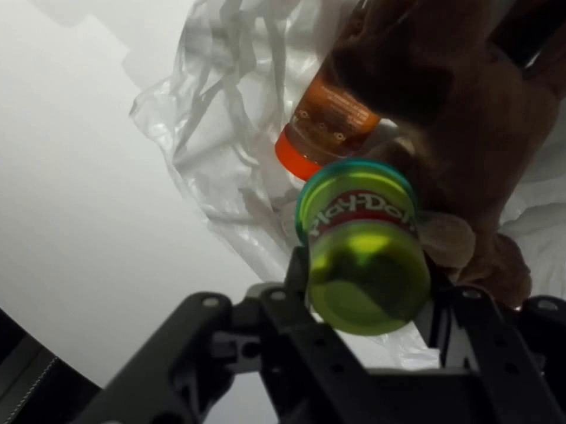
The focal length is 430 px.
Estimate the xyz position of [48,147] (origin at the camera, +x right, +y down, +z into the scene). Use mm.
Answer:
(-198, -55, 363)

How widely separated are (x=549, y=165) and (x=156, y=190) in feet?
0.92

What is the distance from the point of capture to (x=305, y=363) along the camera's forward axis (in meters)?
0.09

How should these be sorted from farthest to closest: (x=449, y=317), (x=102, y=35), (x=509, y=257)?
(x=102, y=35)
(x=509, y=257)
(x=449, y=317)

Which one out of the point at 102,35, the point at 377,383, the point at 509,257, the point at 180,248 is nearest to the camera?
the point at 377,383

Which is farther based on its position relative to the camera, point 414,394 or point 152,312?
point 152,312

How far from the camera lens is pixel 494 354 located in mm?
93

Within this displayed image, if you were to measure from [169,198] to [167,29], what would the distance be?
13.8 cm

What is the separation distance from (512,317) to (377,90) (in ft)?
0.34

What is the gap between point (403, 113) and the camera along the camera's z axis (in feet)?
0.61

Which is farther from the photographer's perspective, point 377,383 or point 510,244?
point 510,244

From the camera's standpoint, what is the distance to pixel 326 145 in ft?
0.78

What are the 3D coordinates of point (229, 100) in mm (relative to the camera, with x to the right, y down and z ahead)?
(-28, -58, 226)

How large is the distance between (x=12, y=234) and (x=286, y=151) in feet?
1.15

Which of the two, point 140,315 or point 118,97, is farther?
point 140,315

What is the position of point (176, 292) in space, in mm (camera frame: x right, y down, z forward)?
(-107, 81, 432)

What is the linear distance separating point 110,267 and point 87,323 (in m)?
0.12

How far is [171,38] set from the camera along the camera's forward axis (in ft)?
0.92

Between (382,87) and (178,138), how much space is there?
104 mm

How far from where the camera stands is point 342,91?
8.71 inches

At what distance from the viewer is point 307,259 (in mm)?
153

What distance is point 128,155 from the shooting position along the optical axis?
347 millimetres

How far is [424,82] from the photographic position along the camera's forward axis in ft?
0.58
